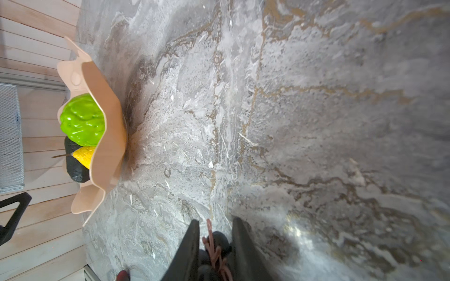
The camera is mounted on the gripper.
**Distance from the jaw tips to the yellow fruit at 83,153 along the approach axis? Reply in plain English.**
The forward distance from the fingertips along the gripper's axis to the yellow fruit at 83,153 is 14.2cm.

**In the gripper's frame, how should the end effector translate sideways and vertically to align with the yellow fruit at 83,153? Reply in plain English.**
The in-plane displacement from the gripper axis to the yellow fruit at 83,153 amounts to 19.4cm to the left and 3.9cm down.

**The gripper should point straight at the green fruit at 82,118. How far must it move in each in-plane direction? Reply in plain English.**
The horizontal and vertical correction to target the green fruit at 82,118 is 16.7cm to the left and 1.7cm up.

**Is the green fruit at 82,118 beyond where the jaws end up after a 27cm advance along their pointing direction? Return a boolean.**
false

